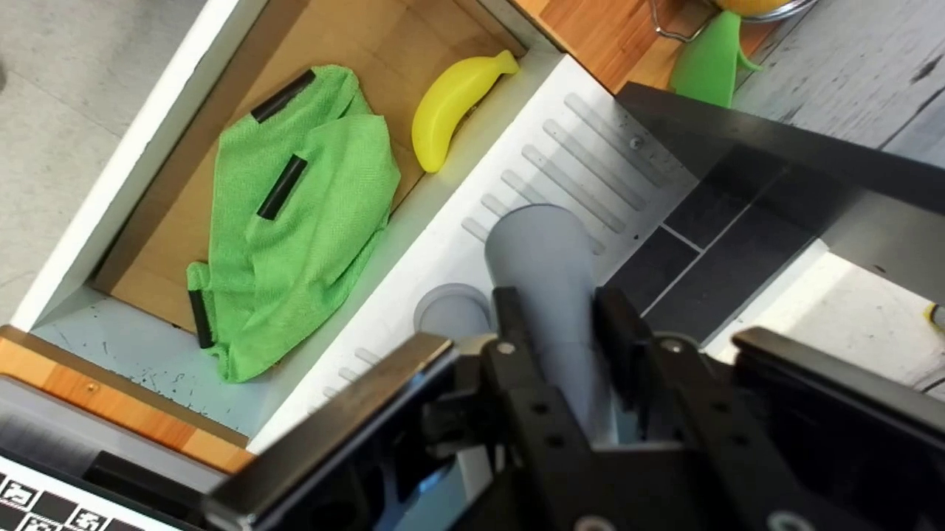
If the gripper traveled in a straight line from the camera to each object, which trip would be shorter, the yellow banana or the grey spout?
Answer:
the grey spout
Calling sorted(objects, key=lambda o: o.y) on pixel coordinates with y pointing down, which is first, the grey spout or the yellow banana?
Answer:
the yellow banana
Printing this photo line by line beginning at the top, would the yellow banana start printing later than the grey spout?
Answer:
no
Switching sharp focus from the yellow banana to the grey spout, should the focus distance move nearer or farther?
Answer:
nearer
